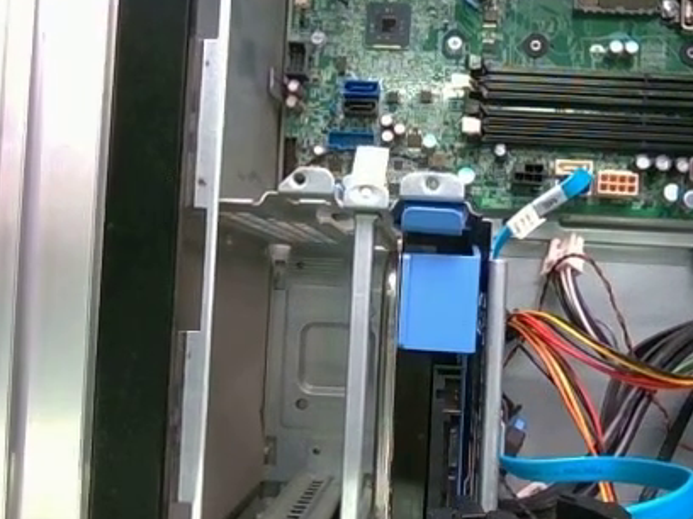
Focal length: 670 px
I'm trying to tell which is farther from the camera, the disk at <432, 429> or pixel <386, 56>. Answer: pixel <386, 56>
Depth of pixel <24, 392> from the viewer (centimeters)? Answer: 36.6 cm
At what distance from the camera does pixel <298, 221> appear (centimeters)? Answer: 24.0 cm
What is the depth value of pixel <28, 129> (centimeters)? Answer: 37.3 cm
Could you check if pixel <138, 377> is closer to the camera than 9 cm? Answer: no
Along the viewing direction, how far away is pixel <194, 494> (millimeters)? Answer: 176 mm
